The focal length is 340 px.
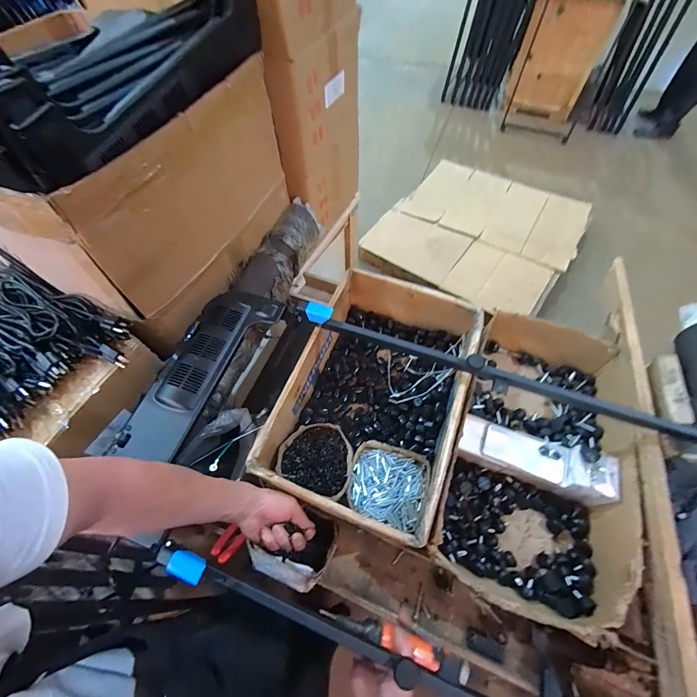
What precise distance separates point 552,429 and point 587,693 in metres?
0.484

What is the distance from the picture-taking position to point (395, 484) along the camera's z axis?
2.284 ft

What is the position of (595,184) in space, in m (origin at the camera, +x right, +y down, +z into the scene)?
(1.611, -1.071, 2.193)

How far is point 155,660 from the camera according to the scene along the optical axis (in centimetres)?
35.5

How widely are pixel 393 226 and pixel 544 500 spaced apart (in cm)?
161.7

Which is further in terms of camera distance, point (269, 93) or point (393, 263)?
point (393, 263)

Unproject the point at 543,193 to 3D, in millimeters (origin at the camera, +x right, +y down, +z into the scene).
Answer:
(1212, -965, 2089)

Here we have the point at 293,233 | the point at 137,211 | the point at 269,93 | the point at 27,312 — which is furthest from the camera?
the point at 293,233

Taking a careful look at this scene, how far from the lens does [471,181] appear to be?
219.1cm

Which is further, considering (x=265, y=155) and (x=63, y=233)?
(x=265, y=155)

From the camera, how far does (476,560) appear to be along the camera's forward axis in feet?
2.173

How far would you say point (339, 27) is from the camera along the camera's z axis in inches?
30.48

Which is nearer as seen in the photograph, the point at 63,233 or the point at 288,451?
the point at 63,233

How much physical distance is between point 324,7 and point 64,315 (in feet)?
2.835

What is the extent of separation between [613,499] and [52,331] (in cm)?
110.9

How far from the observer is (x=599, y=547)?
2.221ft

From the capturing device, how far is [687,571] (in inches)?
20.82

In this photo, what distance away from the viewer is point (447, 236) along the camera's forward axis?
1943 millimetres

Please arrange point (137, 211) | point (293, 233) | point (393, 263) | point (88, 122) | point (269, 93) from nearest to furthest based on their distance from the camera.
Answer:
point (88, 122), point (137, 211), point (269, 93), point (293, 233), point (393, 263)

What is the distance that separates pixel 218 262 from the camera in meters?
0.761

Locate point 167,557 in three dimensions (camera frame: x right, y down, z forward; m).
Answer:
(-0.265, 0.305, 0.491)

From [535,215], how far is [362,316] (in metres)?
1.651

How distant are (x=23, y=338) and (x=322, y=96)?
877 millimetres
